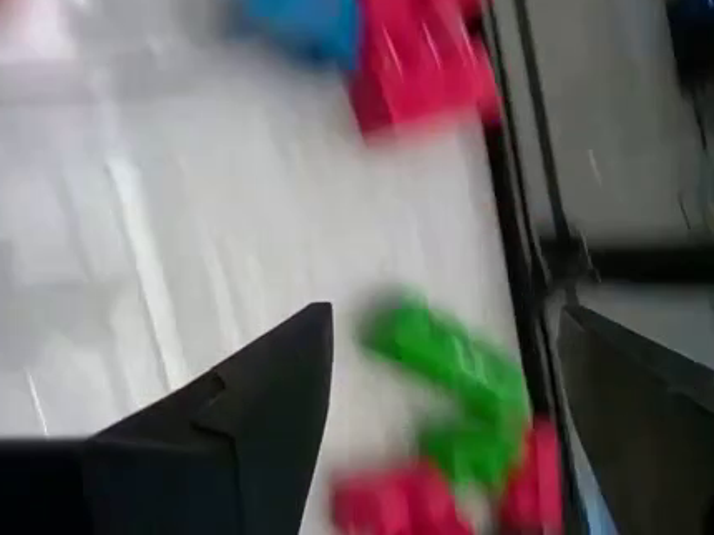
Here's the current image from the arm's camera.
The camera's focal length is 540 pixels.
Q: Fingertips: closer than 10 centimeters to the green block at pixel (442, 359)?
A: No.
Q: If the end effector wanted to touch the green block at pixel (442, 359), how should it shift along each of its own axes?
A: 1.4 centimeters to the right / 12.8 centimeters down / 18.0 centimeters forward.
